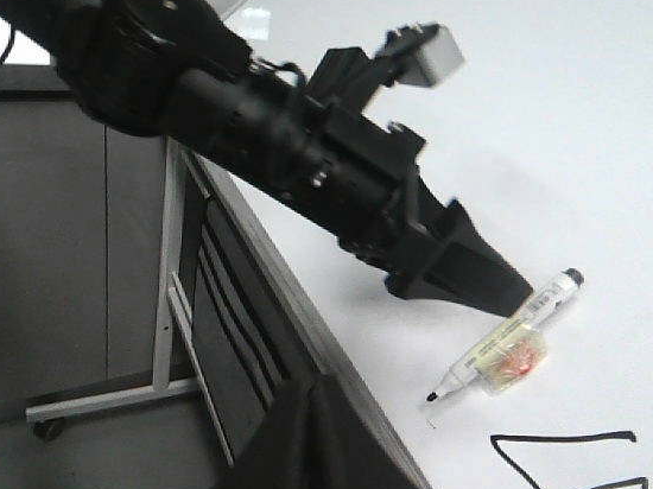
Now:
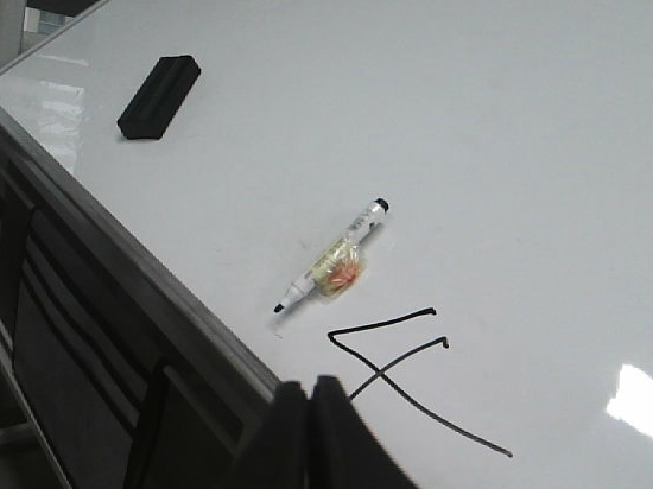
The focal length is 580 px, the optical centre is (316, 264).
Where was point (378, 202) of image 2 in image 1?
[568, 274]
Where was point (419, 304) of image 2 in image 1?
[614, 422]
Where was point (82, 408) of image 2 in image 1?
[245, 404]
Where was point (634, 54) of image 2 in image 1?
out of view
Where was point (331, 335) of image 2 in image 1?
[495, 439]
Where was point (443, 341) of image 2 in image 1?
[642, 483]
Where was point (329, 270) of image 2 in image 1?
[497, 359]
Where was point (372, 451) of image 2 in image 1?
on the gripper
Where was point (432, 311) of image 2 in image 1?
[631, 436]
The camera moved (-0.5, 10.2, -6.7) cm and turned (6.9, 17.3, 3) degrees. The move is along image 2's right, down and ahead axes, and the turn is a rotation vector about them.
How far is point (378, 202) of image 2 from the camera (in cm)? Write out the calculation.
Same point in image 1: (568, 274)
Lens distortion: small
Corrected for the turn = (568, 274) rotated by (-6.9, -17.3, -3) degrees = (382, 333)
Disparity in y = 333 - 202 = 131 px
Pixels from centre = 333 - 264 = 69 px
Depth = (focal length · move down - pixels from centre · move ahead) / disparity = (580 · 10.2 - 69 · (-6.7)) / 131 = (5916 - (-462.3)) / 131 = 6378.3 / 131 = 48.7 cm
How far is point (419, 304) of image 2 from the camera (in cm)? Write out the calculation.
Same point in image 1: (614, 422)
Lens distortion: small
Corrected for the turn = (614, 422) rotated by (-6.9, -17.3, -3) degrees = (433, 469)
Disparity in y = 469 - 304 = 165 px
Pixels from centre = 469 - 264 = 205 px
Depth = (focal length · move down - pixels from centre · move ahead) / disparity = (580 · 10.2 - 205 · (-6.7)) / 165 = (5916 - (-1373.5)) / 165 = 7289.5 / 165 = 44.2 cm
